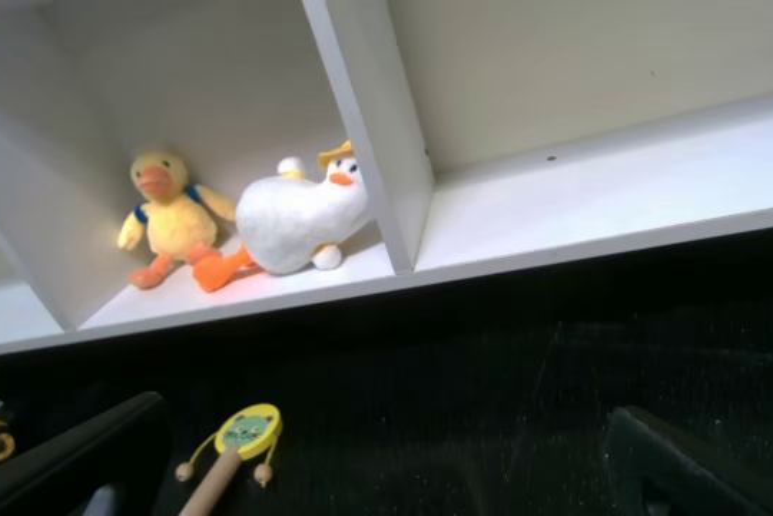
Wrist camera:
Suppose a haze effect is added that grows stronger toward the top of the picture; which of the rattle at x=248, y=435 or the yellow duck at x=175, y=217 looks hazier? The yellow duck
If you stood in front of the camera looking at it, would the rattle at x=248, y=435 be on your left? No
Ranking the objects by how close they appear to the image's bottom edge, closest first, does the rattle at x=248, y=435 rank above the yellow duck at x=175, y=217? Yes
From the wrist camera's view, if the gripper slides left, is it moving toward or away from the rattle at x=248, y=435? Toward
